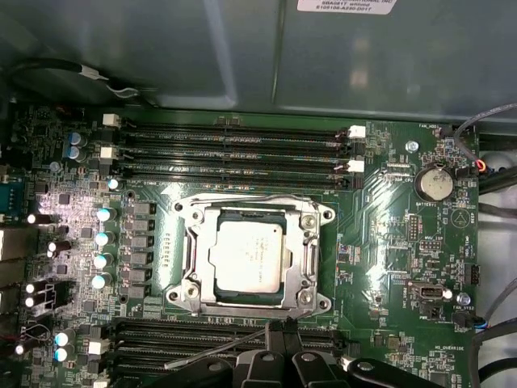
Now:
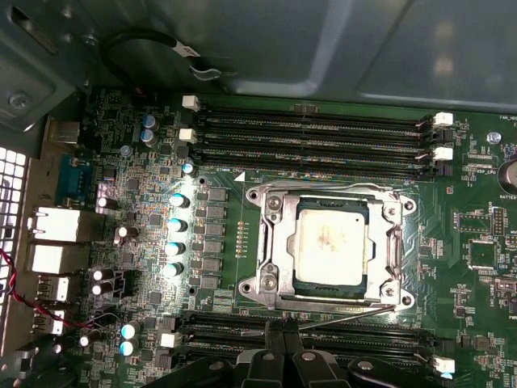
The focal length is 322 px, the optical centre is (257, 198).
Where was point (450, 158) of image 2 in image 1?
[361, 170]
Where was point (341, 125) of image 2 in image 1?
[263, 137]
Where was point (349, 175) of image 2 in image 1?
[271, 185]
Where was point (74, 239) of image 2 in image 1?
[2, 258]
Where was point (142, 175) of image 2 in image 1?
[73, 189]
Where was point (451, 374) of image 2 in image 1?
hidden
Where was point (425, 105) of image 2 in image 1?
[347, 115]
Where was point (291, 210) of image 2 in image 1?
[212, 222]
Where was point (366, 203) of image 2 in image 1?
[284, 214]
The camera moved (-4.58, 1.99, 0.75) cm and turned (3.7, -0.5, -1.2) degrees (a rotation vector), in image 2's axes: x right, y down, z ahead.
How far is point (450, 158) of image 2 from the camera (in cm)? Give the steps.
Match in image 1: (361, 170)
Lens distortion: small
Without the rotation = (361, 170) rotated by (-3.7, 0.5, 1.2) degrees = (364, 193)
Shift in x = 364 − 450 = -86 px
Pixels from centre = 364 − 257 = 107 px
Depth = (focal length × move right − pixels from centre × move ahead) / shift = (322 × (-4.58) − 107 × 0.75) / (-86) = (-1474.76 − 80.25) / (-86) = -1555.01 / (-86) = 18.1 cm
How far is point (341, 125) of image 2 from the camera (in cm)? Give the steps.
Match in image 1: (263, 137)
Lens distortion: small
Without the rotation = (263, 137) rotated by (-3.7, 0.5, 1.2) degrees = (267, 158)
Shift in x = 267 − 341 = -74 px
Pixels from centre = 267 − 257 = 10 px
Depth = (focal length × move right − pixels from centre × move ahead) / shift = (322 × (-4.58) − 10 × 0.75) / (-74) = (-1474.76 − 7.5) / (-74) = -1482.26 / (-74) = 20.0 cm
